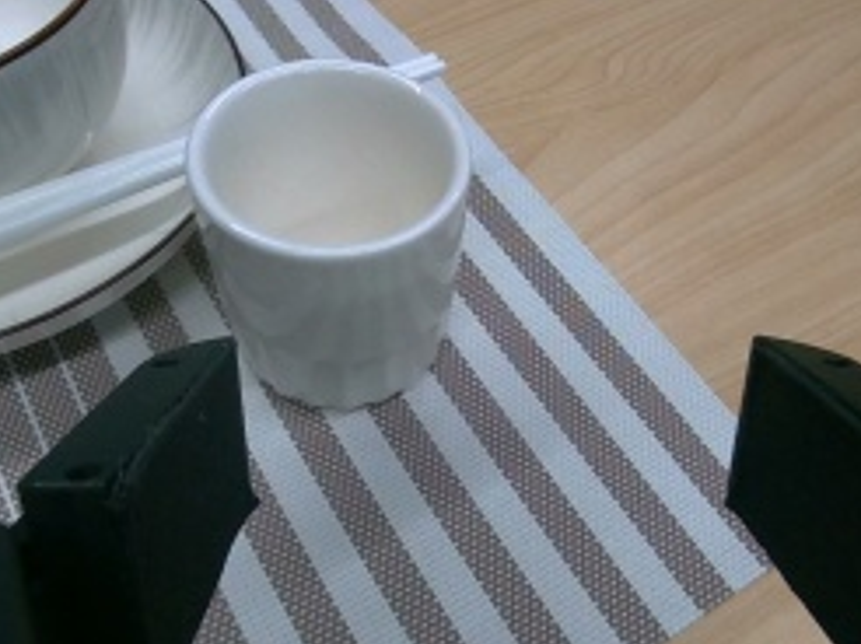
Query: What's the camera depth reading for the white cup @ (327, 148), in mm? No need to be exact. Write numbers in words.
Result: One hundred ninety-eight millimetres
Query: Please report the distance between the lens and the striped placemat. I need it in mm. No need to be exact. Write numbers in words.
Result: Two hundred two millimetres
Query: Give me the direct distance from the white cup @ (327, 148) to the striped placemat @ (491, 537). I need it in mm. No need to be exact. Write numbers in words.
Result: One hundred eleven millimetres
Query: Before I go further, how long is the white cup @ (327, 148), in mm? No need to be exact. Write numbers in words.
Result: Eighty-seven millimetres
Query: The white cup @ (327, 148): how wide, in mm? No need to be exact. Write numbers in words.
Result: Fifty-six millimetres
